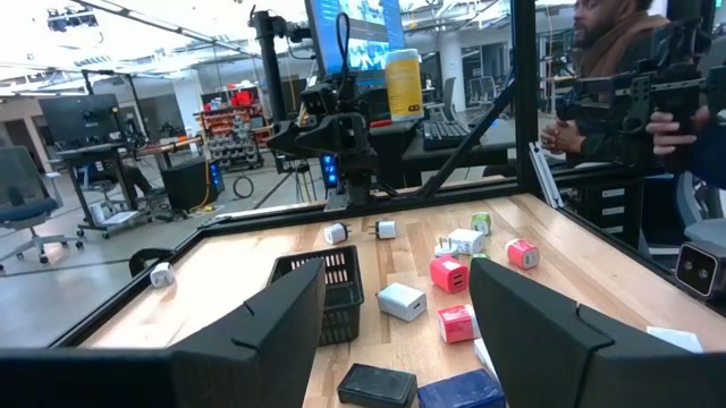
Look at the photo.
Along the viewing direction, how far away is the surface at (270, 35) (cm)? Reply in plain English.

I'd say 102.0 cm.

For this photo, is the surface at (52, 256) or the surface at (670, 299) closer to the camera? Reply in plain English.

The surface at (670, 299) is nearer.

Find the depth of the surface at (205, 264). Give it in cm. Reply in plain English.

Close to 65.9 cm.

